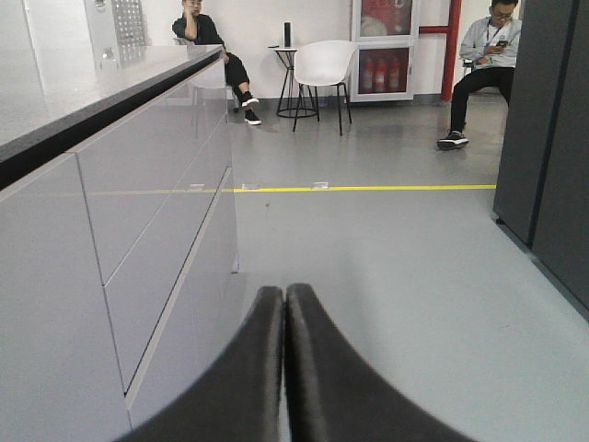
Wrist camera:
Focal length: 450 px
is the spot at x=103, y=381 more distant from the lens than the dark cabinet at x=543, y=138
no

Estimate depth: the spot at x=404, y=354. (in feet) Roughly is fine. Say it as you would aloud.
five feet

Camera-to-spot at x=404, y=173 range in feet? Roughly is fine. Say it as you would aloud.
ten feet

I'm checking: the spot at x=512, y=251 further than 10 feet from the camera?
no

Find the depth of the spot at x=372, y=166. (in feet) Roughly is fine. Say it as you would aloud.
ten feet

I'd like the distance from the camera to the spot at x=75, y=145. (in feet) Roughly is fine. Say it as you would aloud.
two feet

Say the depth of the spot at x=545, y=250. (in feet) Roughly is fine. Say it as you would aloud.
six feet

